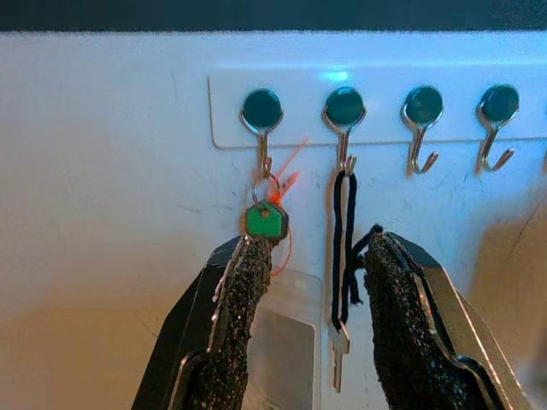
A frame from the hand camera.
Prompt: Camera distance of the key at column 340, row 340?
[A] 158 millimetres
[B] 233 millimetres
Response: [A]

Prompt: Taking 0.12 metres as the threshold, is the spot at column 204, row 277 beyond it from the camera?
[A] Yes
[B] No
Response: [B]

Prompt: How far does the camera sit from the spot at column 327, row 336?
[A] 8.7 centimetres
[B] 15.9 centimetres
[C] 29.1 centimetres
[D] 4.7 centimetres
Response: [B]

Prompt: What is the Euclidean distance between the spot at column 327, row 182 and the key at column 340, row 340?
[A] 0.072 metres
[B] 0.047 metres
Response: [A]

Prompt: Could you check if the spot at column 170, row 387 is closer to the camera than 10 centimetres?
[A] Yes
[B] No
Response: [A]

